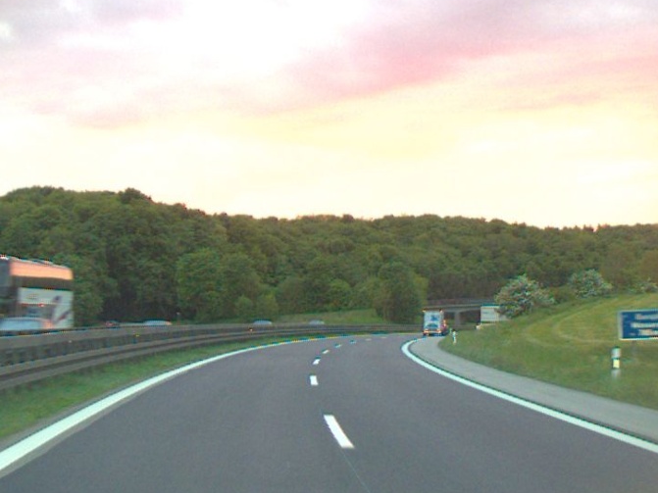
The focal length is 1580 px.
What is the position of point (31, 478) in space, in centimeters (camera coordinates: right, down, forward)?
(-274, 204, 1443)

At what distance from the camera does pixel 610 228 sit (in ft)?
134

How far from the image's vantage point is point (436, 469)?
1600cm

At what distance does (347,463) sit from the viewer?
55.0 feet

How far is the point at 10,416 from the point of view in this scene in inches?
850

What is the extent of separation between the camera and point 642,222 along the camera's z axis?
40.9m

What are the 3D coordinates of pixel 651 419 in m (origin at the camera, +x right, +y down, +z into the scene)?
(5.05, 2.58, 24.96)

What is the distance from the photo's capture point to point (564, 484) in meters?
14.7

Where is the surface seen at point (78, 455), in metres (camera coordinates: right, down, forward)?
(-2.70, 2.15, 16.94)

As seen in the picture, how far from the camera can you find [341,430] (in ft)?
69.5

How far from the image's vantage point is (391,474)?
15.5 meters

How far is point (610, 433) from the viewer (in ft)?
71.0

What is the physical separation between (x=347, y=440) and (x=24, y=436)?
399 centimetres
